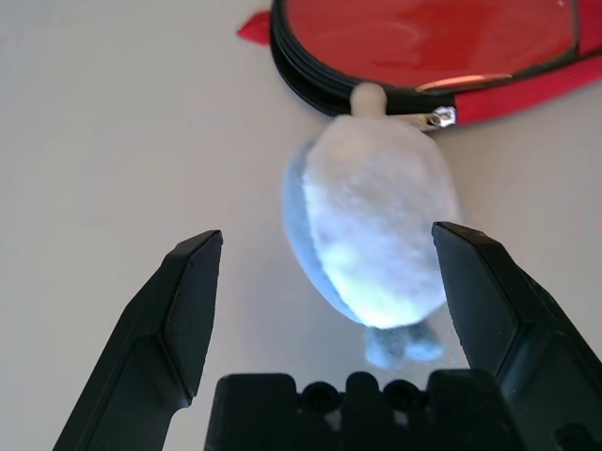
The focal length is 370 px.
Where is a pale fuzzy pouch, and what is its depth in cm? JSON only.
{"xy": [369, 188], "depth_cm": 13.7}
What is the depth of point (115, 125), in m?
0.267
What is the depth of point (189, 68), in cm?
26.2
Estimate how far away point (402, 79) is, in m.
0.198
